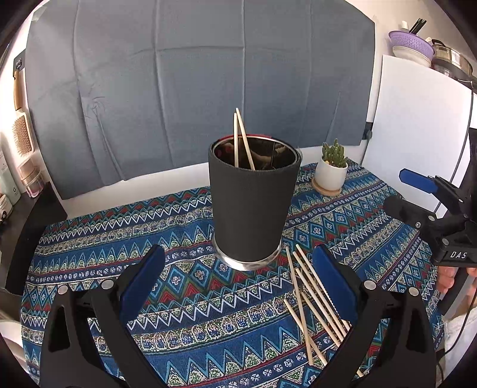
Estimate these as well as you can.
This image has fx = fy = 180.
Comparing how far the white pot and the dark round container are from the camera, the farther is the white pot.
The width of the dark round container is 9.3cm.
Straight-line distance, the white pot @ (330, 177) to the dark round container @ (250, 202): 28.2cm.
